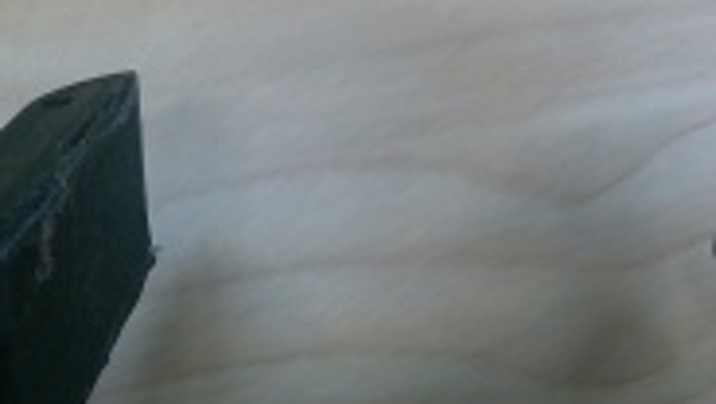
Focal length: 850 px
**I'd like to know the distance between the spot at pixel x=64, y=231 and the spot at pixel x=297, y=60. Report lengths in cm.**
6.0

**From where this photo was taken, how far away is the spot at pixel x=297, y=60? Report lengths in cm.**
12.6

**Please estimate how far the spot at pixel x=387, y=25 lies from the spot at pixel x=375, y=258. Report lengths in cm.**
3.7

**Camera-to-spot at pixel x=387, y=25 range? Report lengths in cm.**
12.9

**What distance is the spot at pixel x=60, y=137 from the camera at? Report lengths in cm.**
7.7

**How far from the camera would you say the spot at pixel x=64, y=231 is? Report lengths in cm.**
7.4

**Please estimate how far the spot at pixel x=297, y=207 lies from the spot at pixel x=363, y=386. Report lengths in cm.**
2.6

